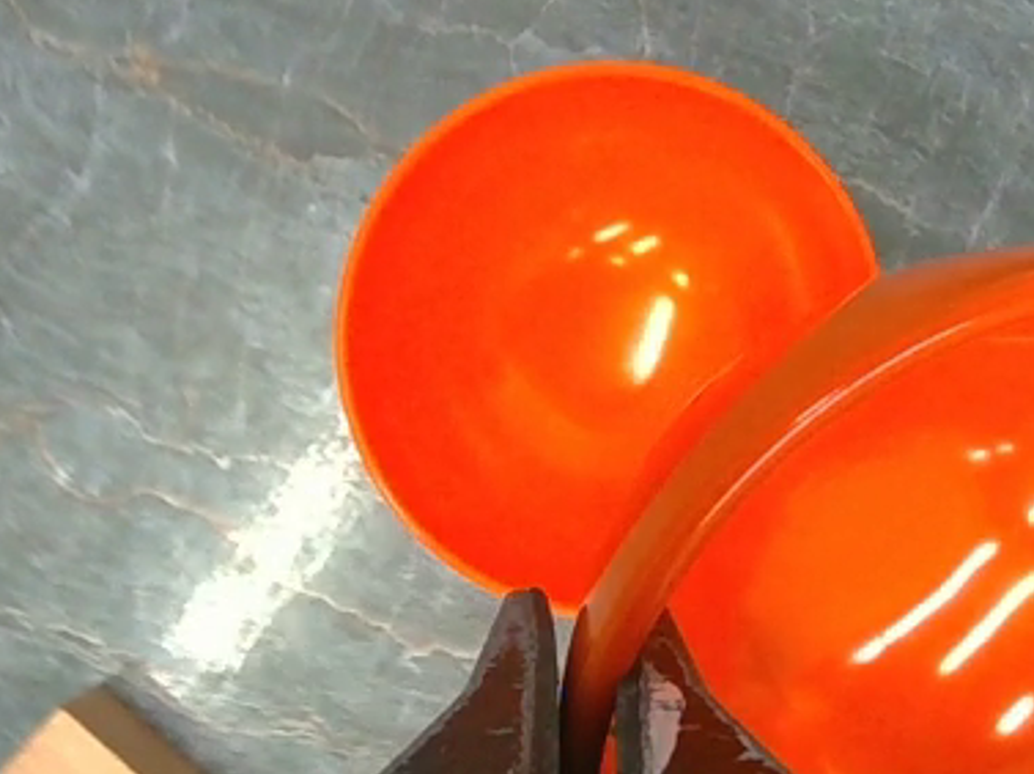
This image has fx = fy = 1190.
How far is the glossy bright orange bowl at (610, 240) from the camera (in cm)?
24.0
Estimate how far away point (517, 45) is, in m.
0.290
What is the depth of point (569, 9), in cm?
28.9
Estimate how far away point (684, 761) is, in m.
0.091
